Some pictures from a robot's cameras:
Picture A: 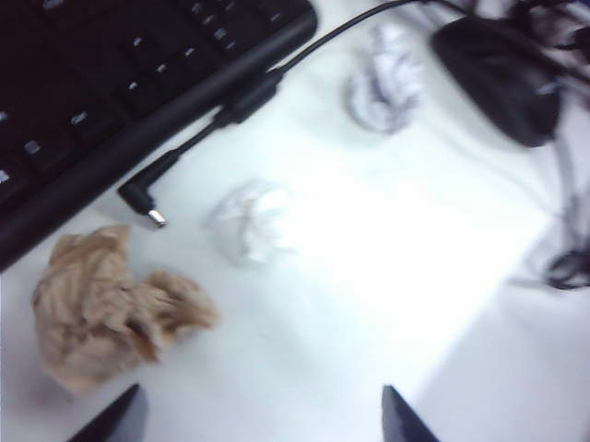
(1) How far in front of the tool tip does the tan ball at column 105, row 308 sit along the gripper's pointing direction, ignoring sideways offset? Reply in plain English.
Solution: The forward offset of the tan ball at column 105, row 308 from the gripper's fingertips along the gripper's pointing direction is 5.9 cm.
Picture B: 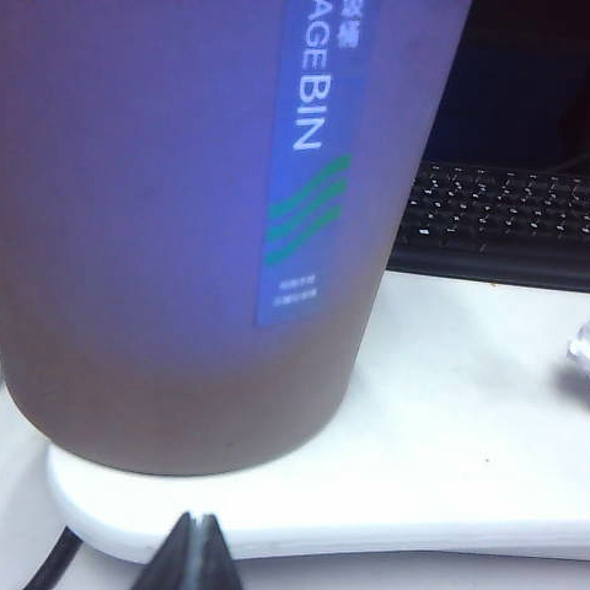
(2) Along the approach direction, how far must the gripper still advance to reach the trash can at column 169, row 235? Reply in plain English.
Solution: Only counting the approach direction, the trash can at column 169, row 235 is forward of the fingertip plane by 8.2 cm.
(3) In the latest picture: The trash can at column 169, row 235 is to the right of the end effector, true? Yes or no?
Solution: No
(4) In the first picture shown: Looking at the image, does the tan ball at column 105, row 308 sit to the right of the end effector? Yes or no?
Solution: No
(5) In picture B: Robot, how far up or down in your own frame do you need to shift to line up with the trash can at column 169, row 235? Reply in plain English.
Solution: According to the wrist camera, the trash can at column 169, row 235 sits relative to the claw's center line at 1.8 cm up.
